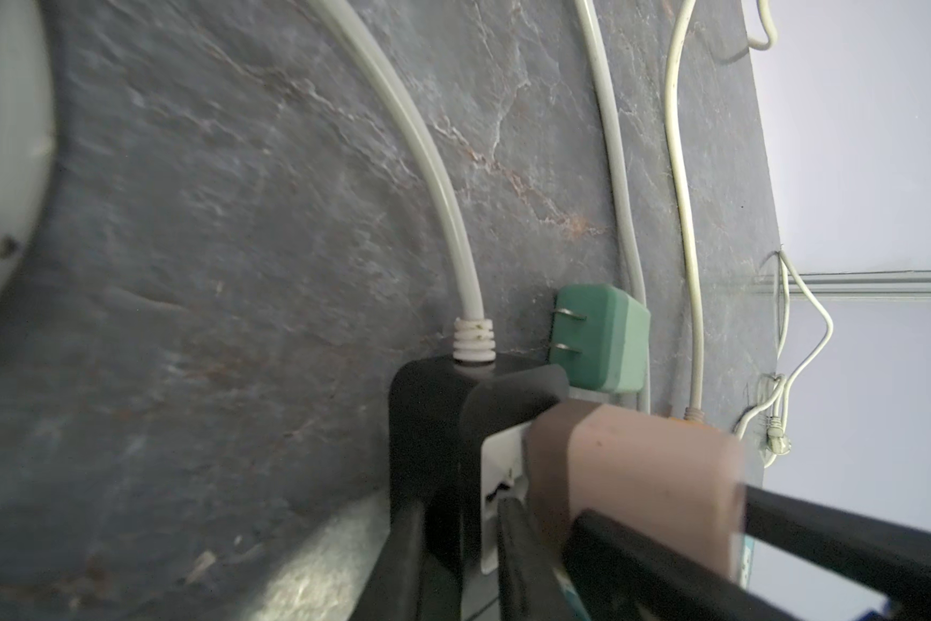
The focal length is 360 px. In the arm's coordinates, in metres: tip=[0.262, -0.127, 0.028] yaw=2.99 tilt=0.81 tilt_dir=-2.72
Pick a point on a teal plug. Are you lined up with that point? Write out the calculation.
Teal plug: pixel (601, 323)
Where the gripper would land if lowered straight down: (449, 526)
Offset right in the image ≈ 0.081 m
Offset up in the image ≈ 0.045 m
Image right, in the arm's axes = (cos(yaw), sin(yaw)) = (cos(2.99), sin(2.99)) = (-0.989, 0.151)
Image up, in the arm's axes = (-sin(yaw), cos(yaw)) = (-0.151, -0.989)
Move = offset right × image right + offset up × image up = 0.081 × (-0.989, 0.151) + 0.045 × (-0.151, -0.989) = (-0.087, -0.032) m
New position = tip + move = (0.262, -0.127) + (-0.087, -0.032) = (0.175, -0.159) m
Length of the move = √((-0.087)² + (-0.032)²) = 0.093 m
Lined up (within 0.02 m)? 0.093 ≥ 0.02, so no
